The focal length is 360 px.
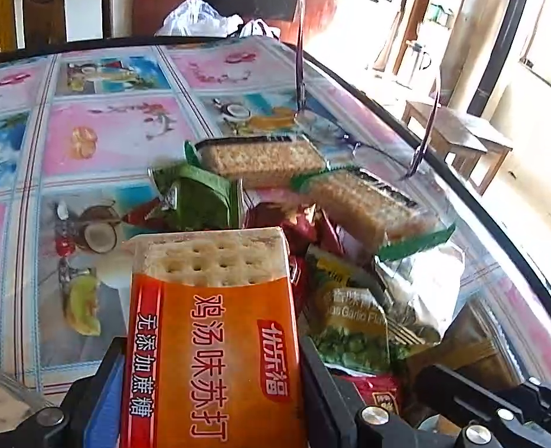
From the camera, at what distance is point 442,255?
0.722 feet

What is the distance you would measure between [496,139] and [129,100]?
1.769 meters

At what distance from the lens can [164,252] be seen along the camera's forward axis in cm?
12.5

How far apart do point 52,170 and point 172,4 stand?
141.6 centimetres

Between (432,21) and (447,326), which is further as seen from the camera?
(432,21)

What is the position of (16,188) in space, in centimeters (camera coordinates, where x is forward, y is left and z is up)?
(20.3, 17.6, 2.8)

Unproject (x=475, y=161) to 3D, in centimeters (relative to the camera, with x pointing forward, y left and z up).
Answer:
(138.3, -86.8, 27.5)

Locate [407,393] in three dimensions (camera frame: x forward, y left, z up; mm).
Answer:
(157, -68, -81)

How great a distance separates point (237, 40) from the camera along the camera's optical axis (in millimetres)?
513

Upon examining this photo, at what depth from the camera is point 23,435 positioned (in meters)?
0.055

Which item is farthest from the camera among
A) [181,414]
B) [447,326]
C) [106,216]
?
[106,216]

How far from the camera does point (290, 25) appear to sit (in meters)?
1.668

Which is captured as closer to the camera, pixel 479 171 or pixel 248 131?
pixel 248 131

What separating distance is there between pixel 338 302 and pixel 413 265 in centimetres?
6.5

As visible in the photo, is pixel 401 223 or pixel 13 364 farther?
pixel 401 223

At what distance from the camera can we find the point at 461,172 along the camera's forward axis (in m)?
1.439

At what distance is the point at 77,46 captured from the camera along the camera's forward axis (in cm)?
42.8

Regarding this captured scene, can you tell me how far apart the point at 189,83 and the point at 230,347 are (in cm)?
35.1

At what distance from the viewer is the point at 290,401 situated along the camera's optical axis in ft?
0.316

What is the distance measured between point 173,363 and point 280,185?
183 millimetres

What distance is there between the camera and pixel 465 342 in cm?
14.7

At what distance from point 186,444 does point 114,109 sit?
0.309 m

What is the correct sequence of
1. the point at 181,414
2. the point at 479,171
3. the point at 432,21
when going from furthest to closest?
the point at 432,21 → the point at 479,171 → the point at 181,414
